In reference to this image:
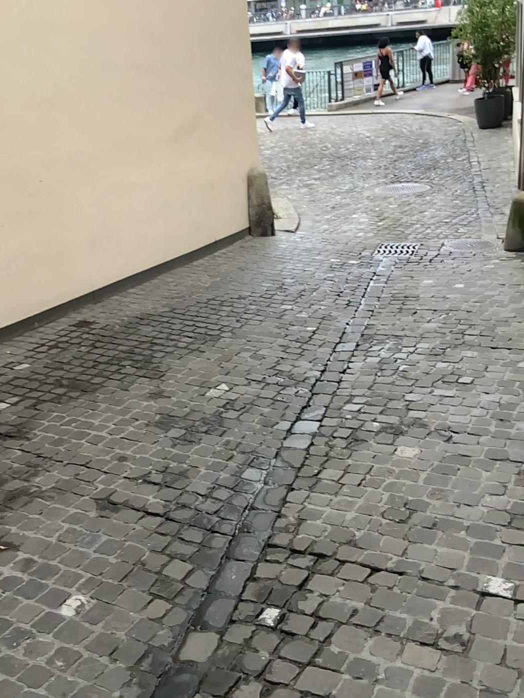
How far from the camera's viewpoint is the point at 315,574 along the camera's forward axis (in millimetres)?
2770

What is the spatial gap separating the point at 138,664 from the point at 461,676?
92cm

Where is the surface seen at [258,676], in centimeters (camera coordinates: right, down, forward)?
(-1, 93, 233)

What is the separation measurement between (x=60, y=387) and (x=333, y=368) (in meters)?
1.57

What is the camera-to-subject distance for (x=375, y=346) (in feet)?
16.2

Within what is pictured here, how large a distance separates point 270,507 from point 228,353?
185 centimetres

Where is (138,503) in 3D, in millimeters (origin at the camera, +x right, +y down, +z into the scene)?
(-504, 632, 3290)

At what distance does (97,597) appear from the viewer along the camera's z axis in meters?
2.70

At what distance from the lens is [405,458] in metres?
3.53

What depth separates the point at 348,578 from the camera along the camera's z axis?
273 centimetres

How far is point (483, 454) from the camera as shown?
350cm

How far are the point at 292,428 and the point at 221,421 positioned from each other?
0.38 meters

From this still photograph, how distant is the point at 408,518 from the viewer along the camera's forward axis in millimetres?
3052

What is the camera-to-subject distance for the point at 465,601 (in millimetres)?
2563

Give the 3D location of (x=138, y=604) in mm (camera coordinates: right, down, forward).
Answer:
(-406, 842, 2661)

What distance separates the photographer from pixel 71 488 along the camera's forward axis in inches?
135
